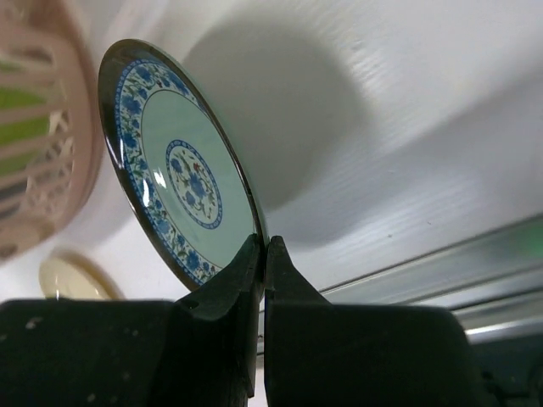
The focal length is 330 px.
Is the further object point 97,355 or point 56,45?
point 56,45

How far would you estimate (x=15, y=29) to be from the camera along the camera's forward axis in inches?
8.20

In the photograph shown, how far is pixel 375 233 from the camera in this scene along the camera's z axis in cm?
20.3

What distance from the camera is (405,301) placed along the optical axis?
21.4 centimetres

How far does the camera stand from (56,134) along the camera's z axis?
0.783 feet

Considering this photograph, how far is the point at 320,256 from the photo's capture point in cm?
22.9

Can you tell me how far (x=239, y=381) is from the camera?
70 mm

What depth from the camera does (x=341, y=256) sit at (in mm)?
221

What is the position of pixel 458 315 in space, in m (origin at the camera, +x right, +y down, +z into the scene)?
(0.109, 0.069, 0.200)

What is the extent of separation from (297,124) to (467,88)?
0.088 m

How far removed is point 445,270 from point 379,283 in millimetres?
42

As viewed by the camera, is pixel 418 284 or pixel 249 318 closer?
pixel 249 318

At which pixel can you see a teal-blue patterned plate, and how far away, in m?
[178,178], 0.192 m

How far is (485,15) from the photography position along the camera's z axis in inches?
5.46

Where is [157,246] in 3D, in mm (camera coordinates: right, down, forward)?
(-82, 31, 225)

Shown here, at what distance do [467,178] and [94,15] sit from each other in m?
0.260

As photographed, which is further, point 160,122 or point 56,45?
point 56,45

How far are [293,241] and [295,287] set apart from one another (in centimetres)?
14.6
